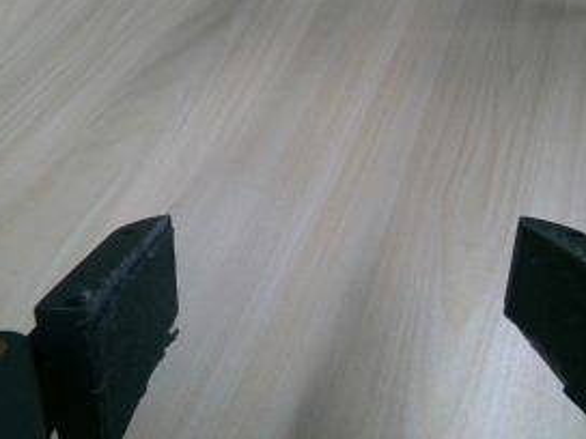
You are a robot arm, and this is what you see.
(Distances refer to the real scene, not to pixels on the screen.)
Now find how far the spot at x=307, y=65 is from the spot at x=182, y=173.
9.7 cm
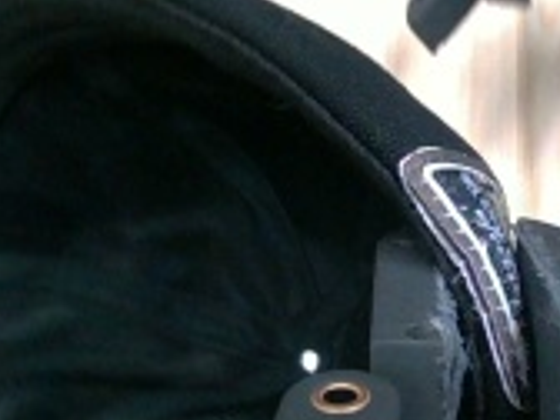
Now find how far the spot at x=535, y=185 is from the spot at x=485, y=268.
19.8 cm
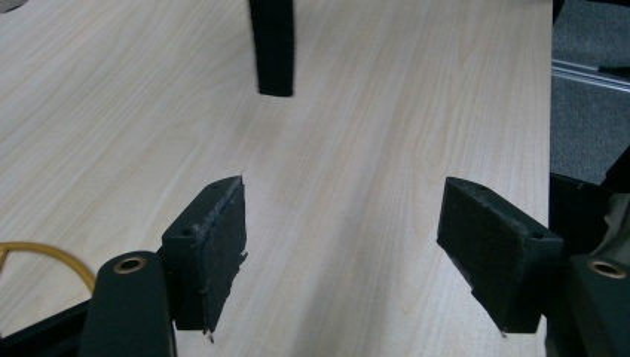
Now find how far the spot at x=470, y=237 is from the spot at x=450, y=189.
1.7 cm
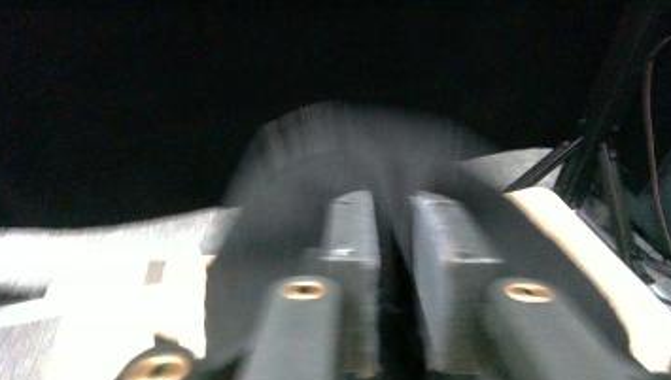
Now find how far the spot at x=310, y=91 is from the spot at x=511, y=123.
63.4 cm
